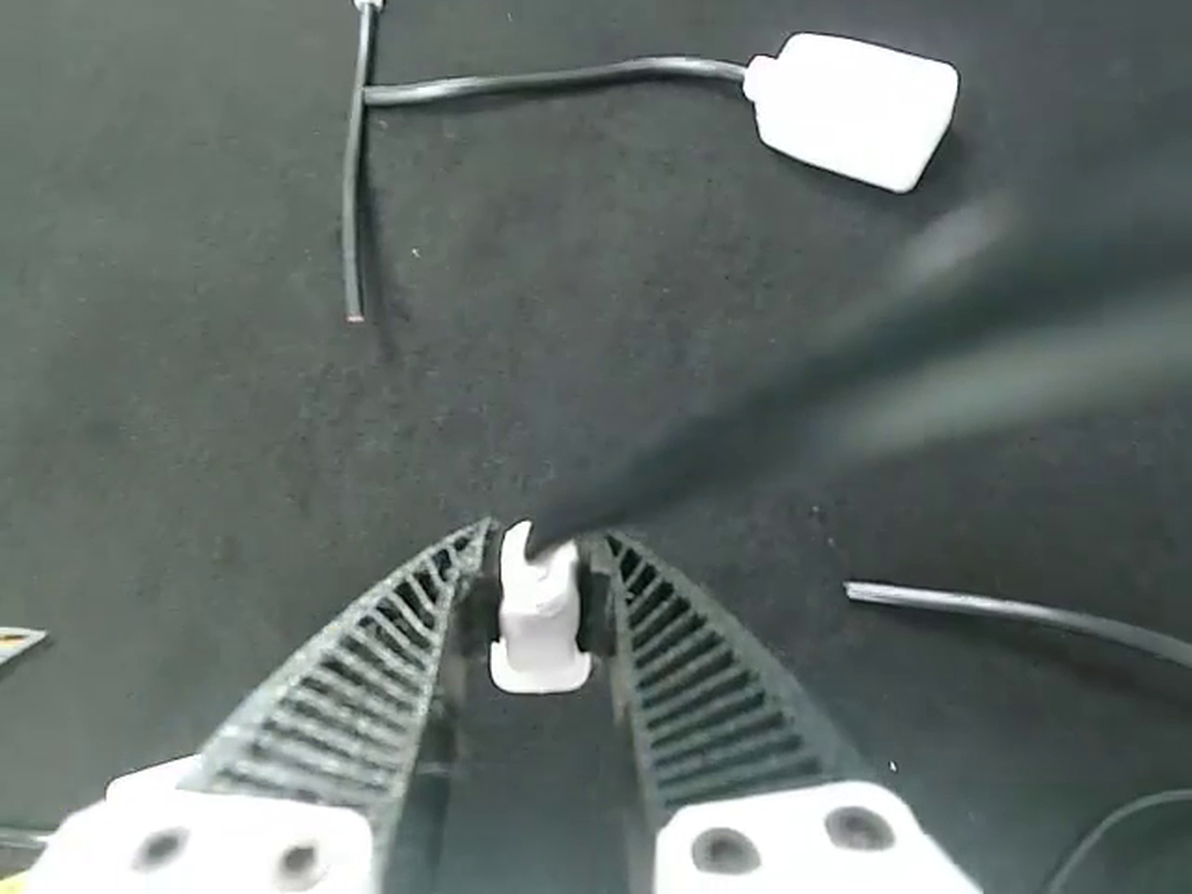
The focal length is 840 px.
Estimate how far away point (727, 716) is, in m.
0.093
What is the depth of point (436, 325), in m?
0.274
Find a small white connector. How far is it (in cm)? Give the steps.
Position in the image: (535, 660)
Endpoints: (500, 608), (580, 608)
Apparent size = 580 - 500 = 80 px
Real size ≈ 1.2 cm
Depth = focal length * real size / apparent size = 840 * 1.2 / 80 = 12.6 cm
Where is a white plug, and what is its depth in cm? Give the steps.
Position in the image: (859, 110)
Endpoints: (745, 83), (942, 132)
Apparent size = sqrt((942 - 745)^2 + (132 - 83)^2) = 203 px
Real size ≈ 6.1 cm
Depth = focal length * real size / apparent size = 840 * 6.1 / 203 = 25.2 cm
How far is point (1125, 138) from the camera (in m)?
0.247
